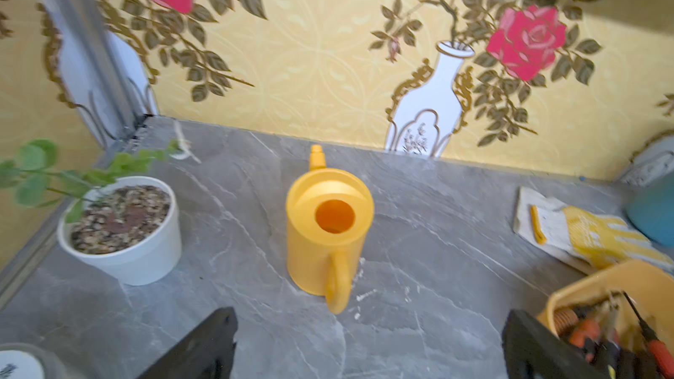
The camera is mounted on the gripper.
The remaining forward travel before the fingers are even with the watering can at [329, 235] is 15.1 centimeters.
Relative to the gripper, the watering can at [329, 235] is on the left.
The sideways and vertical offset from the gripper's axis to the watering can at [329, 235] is 3.4 centimeters to the left and 9.0 centimeters down.
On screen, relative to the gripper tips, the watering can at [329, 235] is higher.
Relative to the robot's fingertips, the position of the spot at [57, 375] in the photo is lower.
